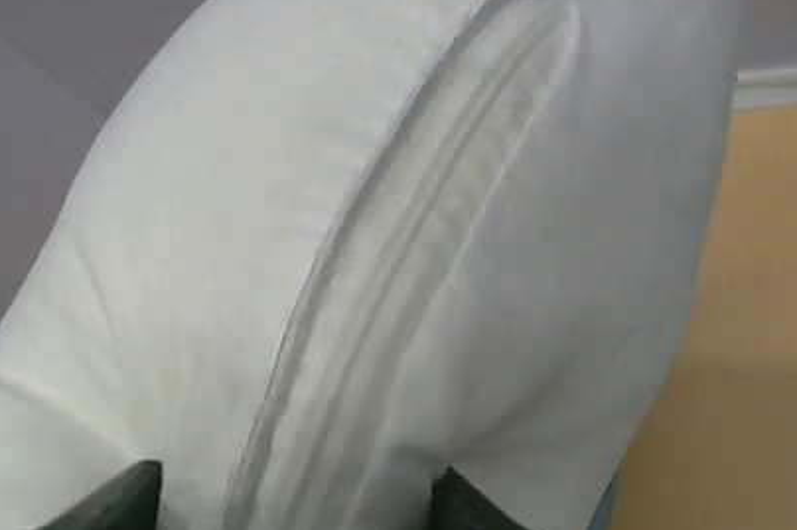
what sideways move puts the gripper in line with the pillow at pixel <375, 241> (cm)?

Right by 1.4 cm.

Given the gripper's current pointing direction, how far ahead of the fingertips is the pillow at pixel <375, 241> (cm)?

1.1 cm.

